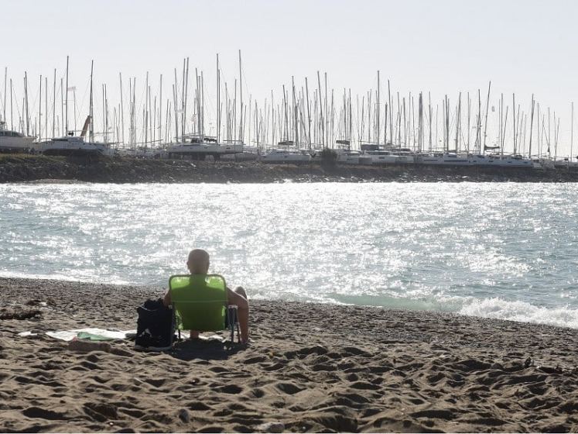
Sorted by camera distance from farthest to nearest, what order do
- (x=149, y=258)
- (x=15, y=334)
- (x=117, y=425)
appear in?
(x=149, y=258) > (x=15, y=334) > (x=117, y=425)

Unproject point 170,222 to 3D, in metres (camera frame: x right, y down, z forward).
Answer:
(-5.98, 0.25, 40.64)

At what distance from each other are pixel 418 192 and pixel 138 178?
89.7 feet

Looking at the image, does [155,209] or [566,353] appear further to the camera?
[155,209]

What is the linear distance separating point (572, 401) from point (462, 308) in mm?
10477

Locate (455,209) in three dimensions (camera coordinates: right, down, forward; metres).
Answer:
(11.38, -0.50, 55.29)

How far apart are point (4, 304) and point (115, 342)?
190 inches

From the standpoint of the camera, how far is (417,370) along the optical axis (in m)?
7.38

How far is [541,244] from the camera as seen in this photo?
33.1m

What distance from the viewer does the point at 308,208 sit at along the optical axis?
5427 centimetres

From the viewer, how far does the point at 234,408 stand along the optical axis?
5620 millimetres

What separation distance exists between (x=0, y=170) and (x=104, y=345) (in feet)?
216

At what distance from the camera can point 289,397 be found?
603 cm

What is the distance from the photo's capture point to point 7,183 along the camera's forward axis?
67.7 metres

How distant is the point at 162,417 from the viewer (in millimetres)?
5321

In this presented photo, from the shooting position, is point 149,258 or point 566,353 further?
point 149,258

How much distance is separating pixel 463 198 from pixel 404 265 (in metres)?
45.2

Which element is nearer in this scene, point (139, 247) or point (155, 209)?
point (139, 247)

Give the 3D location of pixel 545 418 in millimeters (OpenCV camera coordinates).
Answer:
(1903, 1494, 5996)

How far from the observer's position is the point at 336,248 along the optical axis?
31.3 metres

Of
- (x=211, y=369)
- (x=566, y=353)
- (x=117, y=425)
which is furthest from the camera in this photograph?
(x=566, y=353)

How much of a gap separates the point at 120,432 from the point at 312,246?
89.2 feet

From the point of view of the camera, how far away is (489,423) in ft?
18.7
